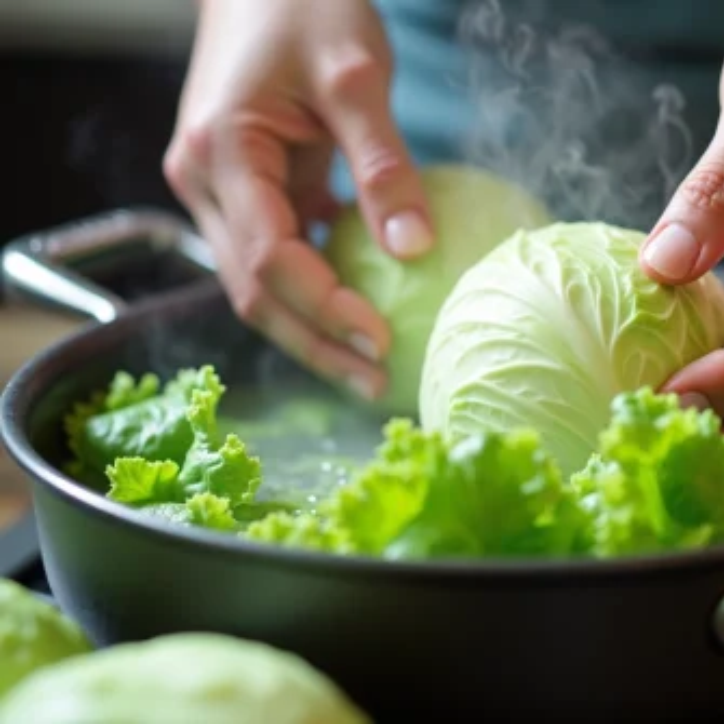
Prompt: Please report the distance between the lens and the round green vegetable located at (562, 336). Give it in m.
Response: 0.808 m

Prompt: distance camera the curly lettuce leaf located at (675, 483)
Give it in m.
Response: 0.696 m

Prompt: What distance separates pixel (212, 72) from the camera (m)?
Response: 0.968 m

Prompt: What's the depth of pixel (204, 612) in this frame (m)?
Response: 0.687 m

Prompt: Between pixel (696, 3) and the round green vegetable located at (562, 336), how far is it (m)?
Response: 0.307 m

